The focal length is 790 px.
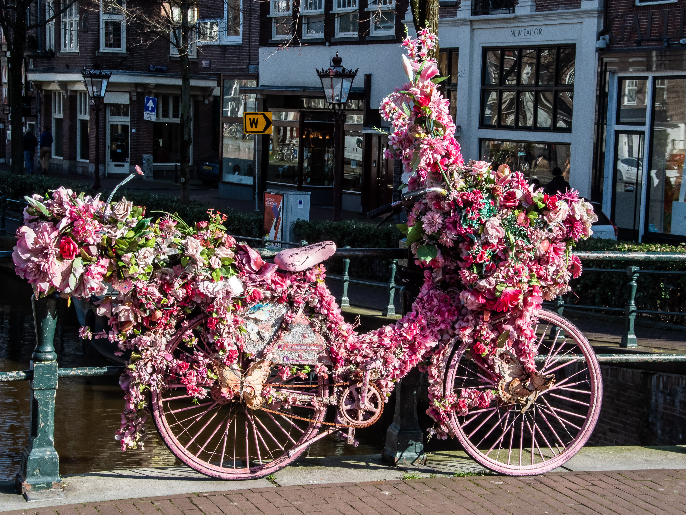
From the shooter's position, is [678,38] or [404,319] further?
[678,38]

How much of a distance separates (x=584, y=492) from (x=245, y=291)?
6.81 ft

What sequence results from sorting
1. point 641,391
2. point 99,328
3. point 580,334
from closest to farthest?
point 580,334 → point 641,391 → point 99,328

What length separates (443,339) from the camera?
430 cm

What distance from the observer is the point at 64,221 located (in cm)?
360

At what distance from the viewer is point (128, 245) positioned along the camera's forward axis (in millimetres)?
3730

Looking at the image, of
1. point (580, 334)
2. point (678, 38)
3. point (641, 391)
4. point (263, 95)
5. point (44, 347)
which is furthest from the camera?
point (263, 95)

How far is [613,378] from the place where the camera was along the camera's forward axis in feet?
27.4

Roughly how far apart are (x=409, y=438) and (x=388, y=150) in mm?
1633

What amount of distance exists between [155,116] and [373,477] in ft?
76.0

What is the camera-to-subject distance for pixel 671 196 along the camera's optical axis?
55.4 ft

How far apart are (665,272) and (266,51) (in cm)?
1931

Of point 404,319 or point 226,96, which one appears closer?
point 404,319

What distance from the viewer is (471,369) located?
15.9ft

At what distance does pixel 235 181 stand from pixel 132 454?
70.6 ft

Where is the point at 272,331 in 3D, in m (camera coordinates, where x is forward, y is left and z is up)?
(4.13, 0.37, -0.38)

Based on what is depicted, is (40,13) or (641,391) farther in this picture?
(40,13)

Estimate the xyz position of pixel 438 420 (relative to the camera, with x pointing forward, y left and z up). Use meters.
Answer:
(4.33, -0.52, -0.88)

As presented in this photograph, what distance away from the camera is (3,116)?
45404 millimetres

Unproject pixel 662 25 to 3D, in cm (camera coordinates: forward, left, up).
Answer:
(1648, -663, 481)

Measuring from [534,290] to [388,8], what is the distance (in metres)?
18.0

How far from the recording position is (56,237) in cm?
360

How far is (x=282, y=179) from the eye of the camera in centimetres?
2652
